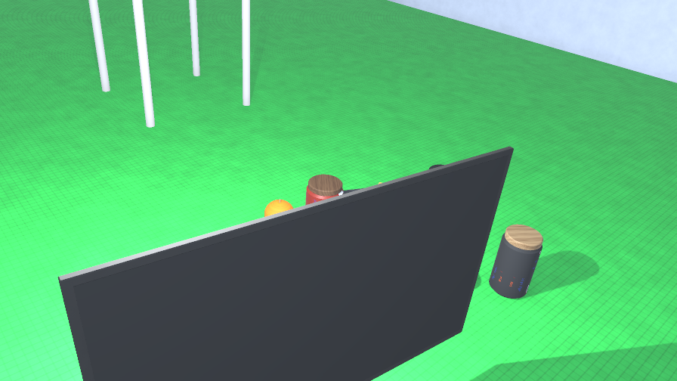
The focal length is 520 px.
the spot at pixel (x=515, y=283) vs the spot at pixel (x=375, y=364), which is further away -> spot at pixel (x=515, y=283)
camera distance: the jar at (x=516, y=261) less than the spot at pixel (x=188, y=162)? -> yes
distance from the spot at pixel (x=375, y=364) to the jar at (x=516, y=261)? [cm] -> 46.1
